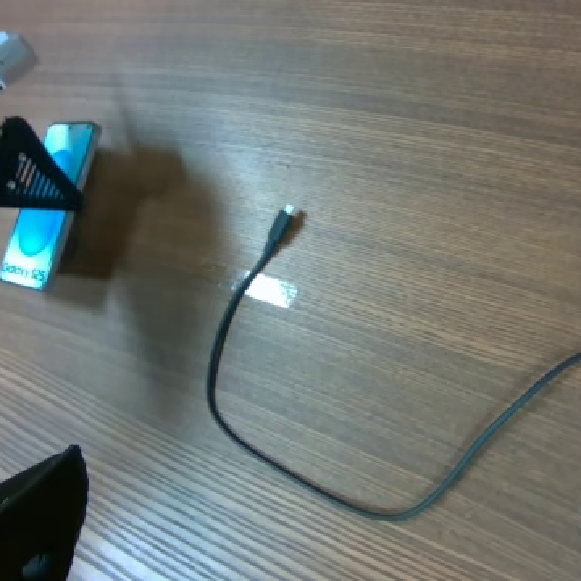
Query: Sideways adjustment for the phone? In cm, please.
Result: Should be 26.3cm left.
